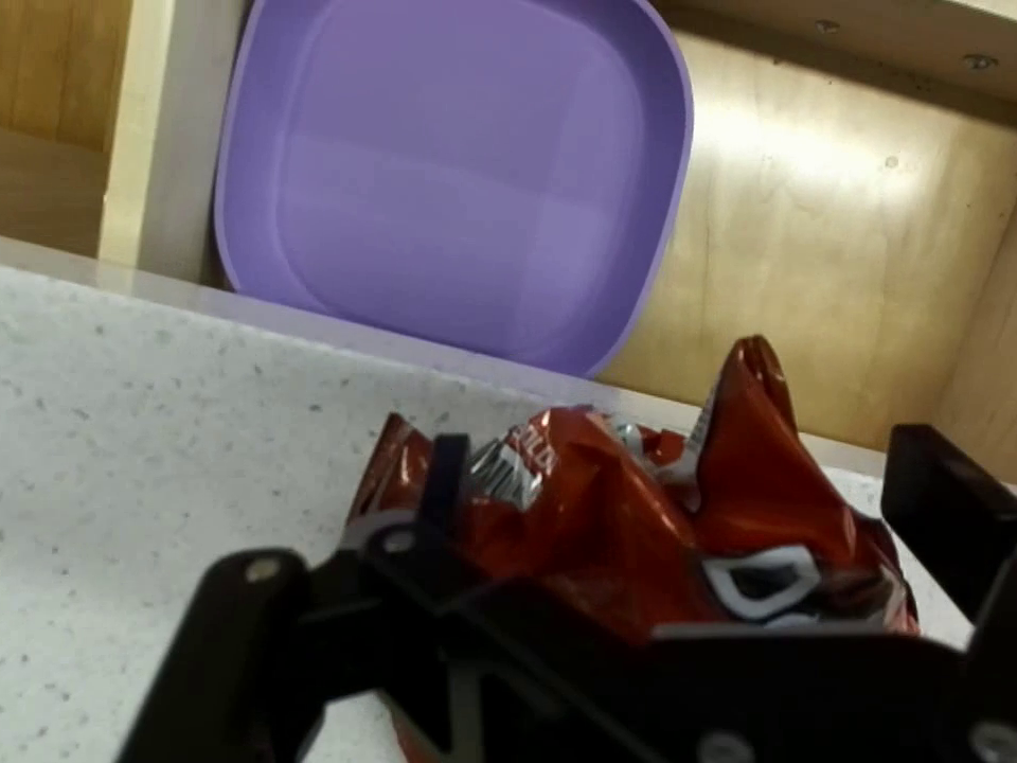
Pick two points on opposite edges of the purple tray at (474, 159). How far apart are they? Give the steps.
Real span ≈ 18.5 cm
Edges: (227, 101), (677, 203)
Span in pixels = √((677 − 227)² + (203 − 101)²) = 461 px
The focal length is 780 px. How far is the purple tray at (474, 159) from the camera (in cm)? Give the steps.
Distance = focal length × real span ÷ span in pixels = 780 × 18.5 ÷ 461 = 31.3 cm
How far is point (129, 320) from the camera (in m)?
0.199
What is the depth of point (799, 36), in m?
0.329
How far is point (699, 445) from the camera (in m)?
0.161
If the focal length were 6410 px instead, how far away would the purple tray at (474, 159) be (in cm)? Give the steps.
Distance = focal length × real span ÷ span in pixels = 6410 × 18.5 ÷ 461 = 257.2 cm
